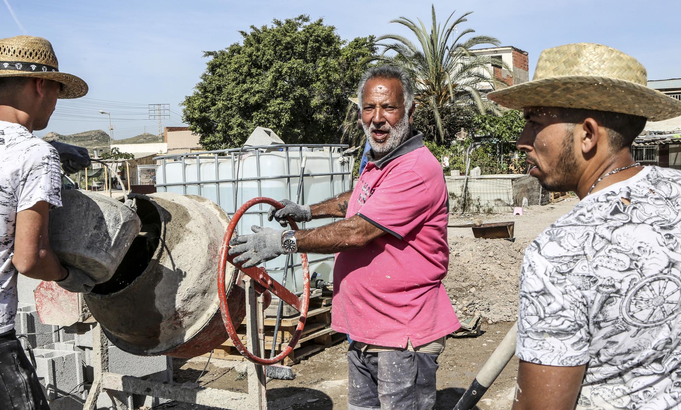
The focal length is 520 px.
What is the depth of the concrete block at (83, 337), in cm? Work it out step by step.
Endpoints: (84, 323), (84, 347)
Physical size: about 18.9 cm
Size in the image = 347 - 323 = 24 px
Depth = focal length * physical size / size in the image = 520 * 18.9 / 24 = 409.5 cm
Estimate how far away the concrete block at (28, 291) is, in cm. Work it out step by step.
Endpoints: (22, 274), (22, 305)
Physical size: about 28.0 cm
Size in the image = 305 - 274 = 31 px
Depth = focal length * physical size / size in the image = 520 * 28.0 / 31 = 469.7 cm
